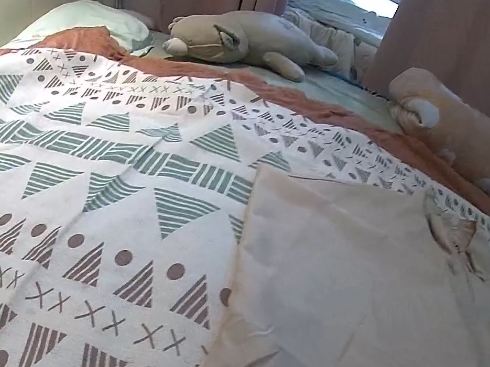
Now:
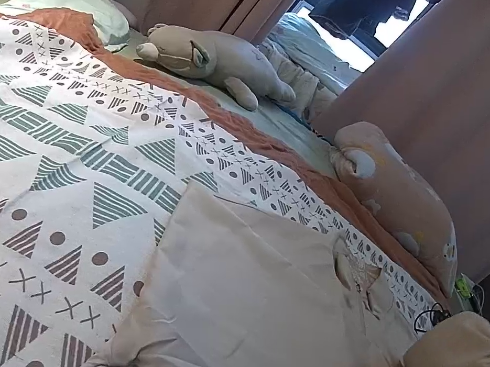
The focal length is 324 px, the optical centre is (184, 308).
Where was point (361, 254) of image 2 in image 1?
[451, 210]
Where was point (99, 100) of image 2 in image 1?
[140, 104]
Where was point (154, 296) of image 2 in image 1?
[245, 304]
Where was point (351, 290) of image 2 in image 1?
[451, 253]
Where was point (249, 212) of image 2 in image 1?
[330, 186]
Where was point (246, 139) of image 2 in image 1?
[303, 110]
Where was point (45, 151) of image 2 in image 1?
[93, 167]
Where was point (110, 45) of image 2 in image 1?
[135, 51]
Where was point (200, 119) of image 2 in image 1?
[250, 99]
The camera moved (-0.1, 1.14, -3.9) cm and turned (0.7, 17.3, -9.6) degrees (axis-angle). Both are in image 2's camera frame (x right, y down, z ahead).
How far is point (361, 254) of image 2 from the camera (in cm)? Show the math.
In image 1: (451, 210)
Lens distortion: too large to triangulate
Estimated depth ≈ 60.6 cm
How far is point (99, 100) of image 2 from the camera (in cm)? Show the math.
In image 1: (140, 104)
Lens distortion: too large to triangulate
Estimated depth ≈ 45.3 cm
